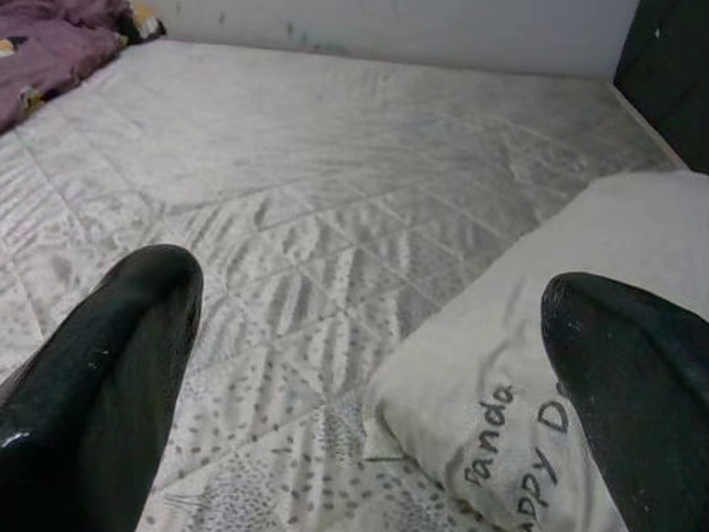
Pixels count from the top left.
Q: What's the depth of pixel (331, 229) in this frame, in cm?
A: Around 76.4 cm.
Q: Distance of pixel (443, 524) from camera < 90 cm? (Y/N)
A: Y.
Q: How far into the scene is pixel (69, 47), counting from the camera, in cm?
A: Around 121.5 cm.
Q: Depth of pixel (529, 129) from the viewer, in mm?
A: Around 1115 mm.
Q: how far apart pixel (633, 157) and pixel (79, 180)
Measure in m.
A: Around 0.977 m.
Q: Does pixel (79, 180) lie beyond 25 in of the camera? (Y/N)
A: Y.
